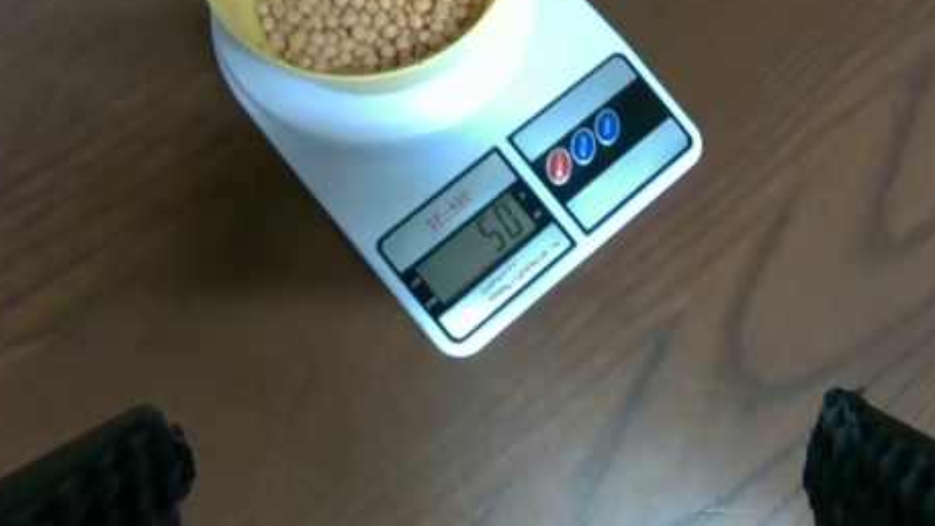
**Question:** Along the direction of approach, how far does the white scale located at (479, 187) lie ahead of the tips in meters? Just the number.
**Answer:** 0.19

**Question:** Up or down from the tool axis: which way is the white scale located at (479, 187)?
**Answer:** down

